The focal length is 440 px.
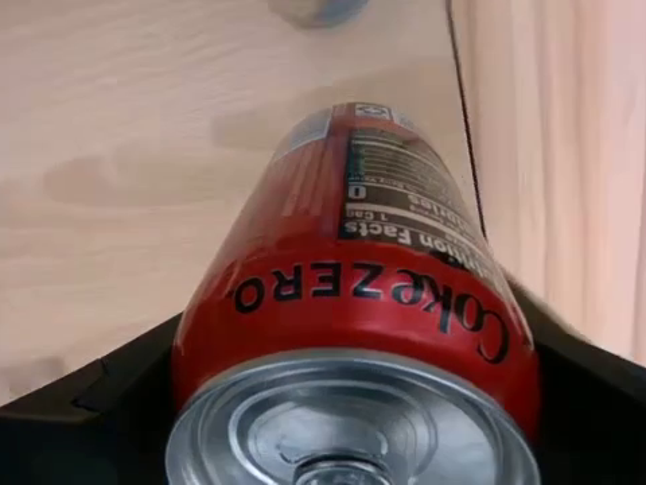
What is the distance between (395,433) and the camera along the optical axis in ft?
0.23

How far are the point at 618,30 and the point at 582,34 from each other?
0.061 feet

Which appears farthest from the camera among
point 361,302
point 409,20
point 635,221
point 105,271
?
point 635,221

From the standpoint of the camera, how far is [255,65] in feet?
0.67

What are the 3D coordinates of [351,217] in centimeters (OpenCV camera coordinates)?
(0.5, -0.4, 7.7)

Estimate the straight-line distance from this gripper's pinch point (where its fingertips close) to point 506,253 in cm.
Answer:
19.9

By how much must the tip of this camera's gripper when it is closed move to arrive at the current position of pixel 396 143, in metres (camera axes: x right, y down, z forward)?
(0.012, -0.044, 0.004)

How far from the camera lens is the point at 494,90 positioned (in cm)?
24.7

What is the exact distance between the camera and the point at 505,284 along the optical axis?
0.08 metres

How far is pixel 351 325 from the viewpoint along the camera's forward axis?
0.06m

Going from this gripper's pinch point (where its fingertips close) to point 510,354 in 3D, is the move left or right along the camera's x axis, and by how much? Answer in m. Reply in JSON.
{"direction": "right", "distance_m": 0.024}

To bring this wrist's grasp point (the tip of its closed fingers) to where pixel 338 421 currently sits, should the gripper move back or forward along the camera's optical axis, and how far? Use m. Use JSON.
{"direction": "back", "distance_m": 0.038}

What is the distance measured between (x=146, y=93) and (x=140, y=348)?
0.550ft

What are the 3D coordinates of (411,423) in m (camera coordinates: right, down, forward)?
(0.014, 0.029, 0.071)

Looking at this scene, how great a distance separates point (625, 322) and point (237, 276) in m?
0.30

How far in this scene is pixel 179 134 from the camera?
0.21 m

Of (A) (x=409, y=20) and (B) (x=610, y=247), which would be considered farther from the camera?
(B) (x=610, y=247)

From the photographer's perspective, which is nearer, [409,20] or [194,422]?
[194,422]

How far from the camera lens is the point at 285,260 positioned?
7.1 cm

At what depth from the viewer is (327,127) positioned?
12.6 cm

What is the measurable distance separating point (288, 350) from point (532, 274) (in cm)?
25.6

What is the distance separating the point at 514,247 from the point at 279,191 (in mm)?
222

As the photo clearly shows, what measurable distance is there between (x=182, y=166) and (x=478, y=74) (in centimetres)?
16.9

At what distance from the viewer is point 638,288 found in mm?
281

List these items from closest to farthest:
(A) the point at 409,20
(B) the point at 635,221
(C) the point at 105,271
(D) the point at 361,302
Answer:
(D) the point at 361,302 < (A) the point at 409,20 < (C) the point at 105,271 < (B) the point at 635,221

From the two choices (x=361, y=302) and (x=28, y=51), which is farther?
(x=28, y=51)

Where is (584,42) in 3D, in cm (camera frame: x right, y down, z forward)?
(14.1, -10.8, 23.9)
